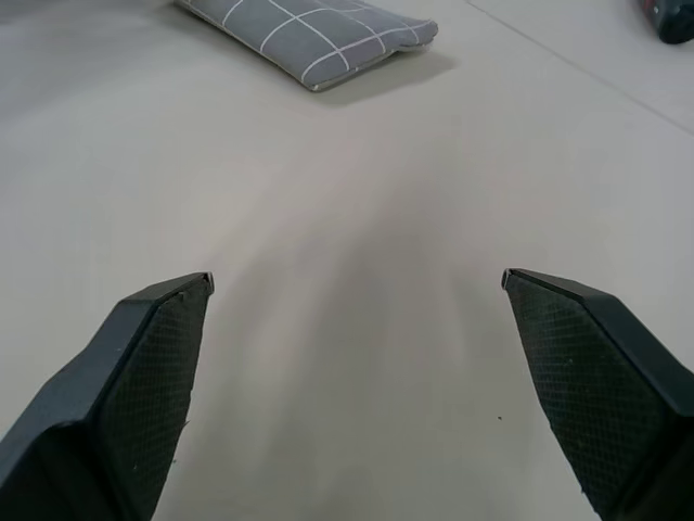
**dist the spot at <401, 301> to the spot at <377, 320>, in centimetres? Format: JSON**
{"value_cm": 1.2}

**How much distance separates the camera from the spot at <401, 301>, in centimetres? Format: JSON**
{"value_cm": 15.4}

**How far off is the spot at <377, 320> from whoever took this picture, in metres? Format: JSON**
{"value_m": 0.148}

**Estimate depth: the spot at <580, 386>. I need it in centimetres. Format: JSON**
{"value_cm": 7.3}

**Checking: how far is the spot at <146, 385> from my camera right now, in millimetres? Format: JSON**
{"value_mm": 67}

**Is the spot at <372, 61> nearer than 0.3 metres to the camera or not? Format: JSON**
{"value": true}

